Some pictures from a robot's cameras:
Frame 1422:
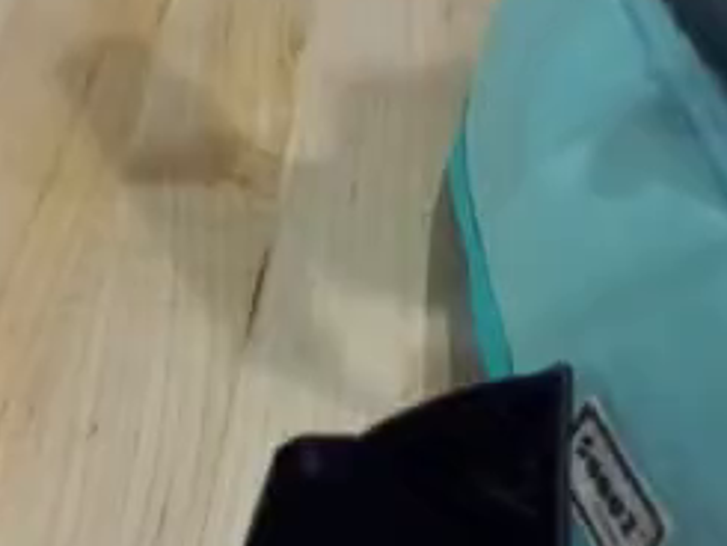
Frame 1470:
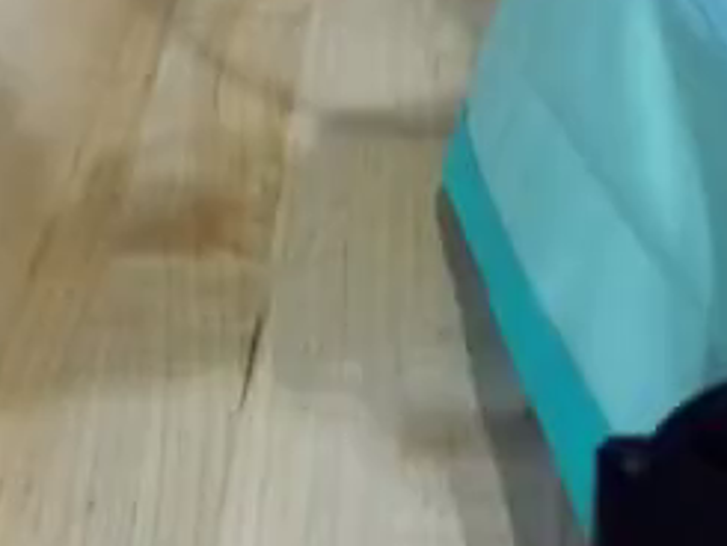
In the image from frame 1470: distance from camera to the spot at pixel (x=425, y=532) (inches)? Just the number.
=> 11.6
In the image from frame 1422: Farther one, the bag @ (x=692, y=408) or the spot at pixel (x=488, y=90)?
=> spot at pixel (x=488, y=90)
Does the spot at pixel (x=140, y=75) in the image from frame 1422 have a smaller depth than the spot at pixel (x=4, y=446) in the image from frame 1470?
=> no
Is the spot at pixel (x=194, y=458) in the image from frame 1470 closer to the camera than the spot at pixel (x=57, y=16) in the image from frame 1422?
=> yes
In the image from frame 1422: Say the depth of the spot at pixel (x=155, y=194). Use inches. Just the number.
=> 13.5
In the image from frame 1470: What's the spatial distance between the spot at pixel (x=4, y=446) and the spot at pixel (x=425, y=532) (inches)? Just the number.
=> 4.5
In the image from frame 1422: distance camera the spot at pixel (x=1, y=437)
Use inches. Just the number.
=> 11.9
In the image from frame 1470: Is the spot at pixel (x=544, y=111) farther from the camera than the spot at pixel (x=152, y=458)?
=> no
